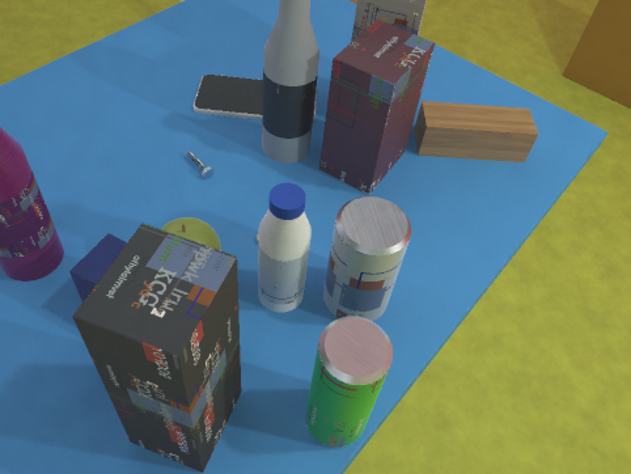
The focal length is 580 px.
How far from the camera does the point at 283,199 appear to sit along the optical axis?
1.543 feet

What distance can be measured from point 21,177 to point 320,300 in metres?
0.29

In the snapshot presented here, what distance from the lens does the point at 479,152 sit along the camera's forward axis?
725 mm

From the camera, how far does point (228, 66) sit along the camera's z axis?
0.81m

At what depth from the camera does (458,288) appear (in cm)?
60.9

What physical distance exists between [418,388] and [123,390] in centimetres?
123.7

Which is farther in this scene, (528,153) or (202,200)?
(528,153)

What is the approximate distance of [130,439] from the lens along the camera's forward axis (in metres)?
0.48

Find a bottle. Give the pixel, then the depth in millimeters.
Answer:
(283, 249), 493 millimeters

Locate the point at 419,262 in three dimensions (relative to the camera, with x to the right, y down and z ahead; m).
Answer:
(0.113, 0.027, 0.626)

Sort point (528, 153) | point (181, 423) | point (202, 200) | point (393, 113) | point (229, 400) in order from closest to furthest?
point (181, 423) → point (229, 400) → point (393, 113) → point (202, 200) → point (528, 153)

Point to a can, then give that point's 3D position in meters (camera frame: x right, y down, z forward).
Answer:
(365, 257), at (0.042, 0.017, 0.482)

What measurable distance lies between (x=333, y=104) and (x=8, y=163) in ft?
1.04

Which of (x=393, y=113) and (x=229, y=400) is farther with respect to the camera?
(x=393, y=113)

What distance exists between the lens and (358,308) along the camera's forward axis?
1.785ft

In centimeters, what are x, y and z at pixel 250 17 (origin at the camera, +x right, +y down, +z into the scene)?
(-10.1, -34.3, 89.3)

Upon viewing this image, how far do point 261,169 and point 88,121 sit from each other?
230mm

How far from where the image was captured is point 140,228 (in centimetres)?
36.5

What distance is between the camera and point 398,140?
2.215 ft

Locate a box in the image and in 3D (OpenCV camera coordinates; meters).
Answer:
(373,104), at (0.060, -0.136, 0.585)
